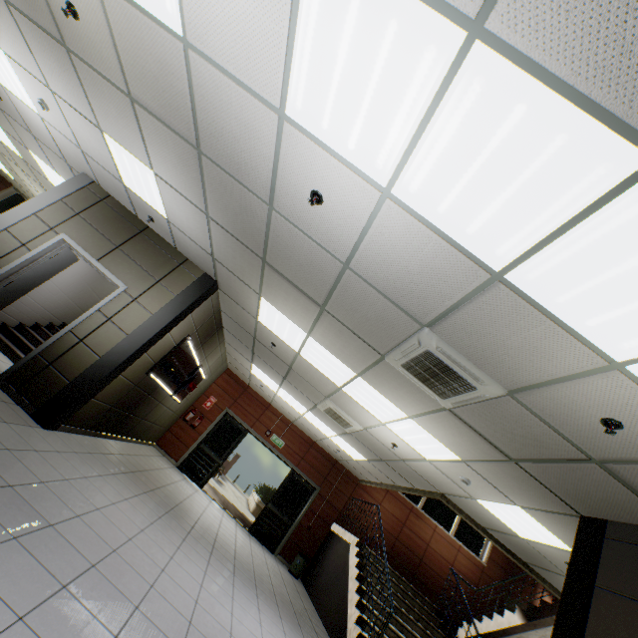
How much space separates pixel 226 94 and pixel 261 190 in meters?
0.84

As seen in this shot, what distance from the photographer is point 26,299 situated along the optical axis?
673 cm

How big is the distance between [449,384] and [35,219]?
7.19 m

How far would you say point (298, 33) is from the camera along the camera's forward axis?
195 centimetres

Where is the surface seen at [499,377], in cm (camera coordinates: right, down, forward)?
(170, 55, 299)

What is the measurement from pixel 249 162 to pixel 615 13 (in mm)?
2584

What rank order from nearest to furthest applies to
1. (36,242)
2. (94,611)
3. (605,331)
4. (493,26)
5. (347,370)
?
1. (493,26)
2. (605,331)
3. (94,611)
4. (347,370)
5. (36,242)

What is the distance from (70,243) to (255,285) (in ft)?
11.4

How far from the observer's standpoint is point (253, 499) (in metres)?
23.4

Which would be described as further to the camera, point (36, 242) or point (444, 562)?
point (444, 562)

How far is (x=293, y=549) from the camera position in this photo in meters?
9.73

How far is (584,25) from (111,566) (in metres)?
4.74

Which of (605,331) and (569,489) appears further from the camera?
(569,489)

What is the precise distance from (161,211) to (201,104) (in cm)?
275

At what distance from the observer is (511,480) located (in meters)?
4.28

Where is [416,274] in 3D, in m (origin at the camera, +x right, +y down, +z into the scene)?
(0.83, -0.38, 2.74)

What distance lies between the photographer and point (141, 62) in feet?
9.82

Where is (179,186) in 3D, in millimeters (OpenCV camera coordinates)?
(-1841, -1748, 4223)

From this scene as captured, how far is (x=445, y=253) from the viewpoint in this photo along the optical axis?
94.8 inches

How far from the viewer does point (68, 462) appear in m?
4.10

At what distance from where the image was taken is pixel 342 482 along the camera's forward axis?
35.4 feet

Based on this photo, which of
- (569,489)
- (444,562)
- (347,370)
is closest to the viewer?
(569,489)

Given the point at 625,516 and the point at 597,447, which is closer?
the point at 597,447
